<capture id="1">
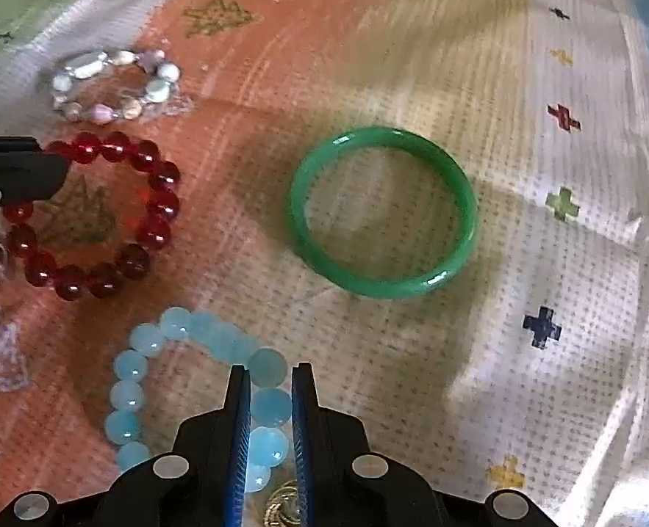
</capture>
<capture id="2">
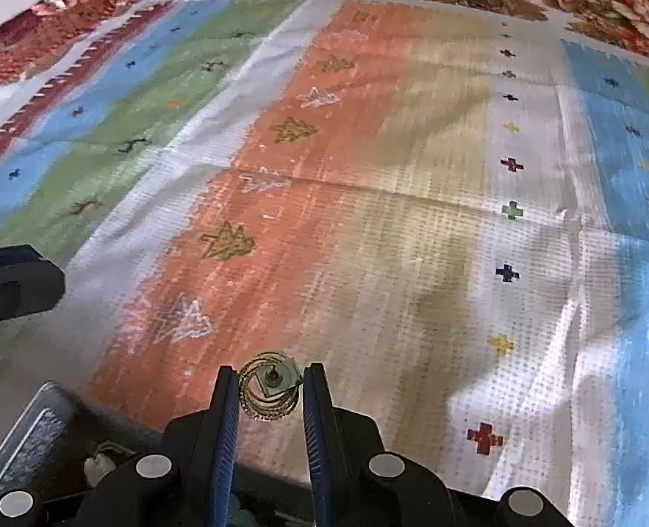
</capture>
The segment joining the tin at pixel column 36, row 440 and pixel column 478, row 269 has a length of 27.2cm.
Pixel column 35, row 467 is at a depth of 16.6cm.
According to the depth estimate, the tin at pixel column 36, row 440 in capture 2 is 16.7cm from the camera.
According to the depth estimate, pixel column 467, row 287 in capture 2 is 27.5cm from the camera.
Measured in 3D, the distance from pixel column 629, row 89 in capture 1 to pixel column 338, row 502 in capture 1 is 28.2cm.
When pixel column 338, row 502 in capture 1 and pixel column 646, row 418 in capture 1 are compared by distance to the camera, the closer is pixel column 338, row 502 in capture 1.
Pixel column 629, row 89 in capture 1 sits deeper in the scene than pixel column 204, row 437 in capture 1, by 13.5cm.
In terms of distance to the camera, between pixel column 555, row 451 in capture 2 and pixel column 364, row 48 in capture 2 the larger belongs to pixel column 364, row 48 in capture 2.
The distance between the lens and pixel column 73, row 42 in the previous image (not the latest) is 20.9cm.
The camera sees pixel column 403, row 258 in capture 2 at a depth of 29.4cm.
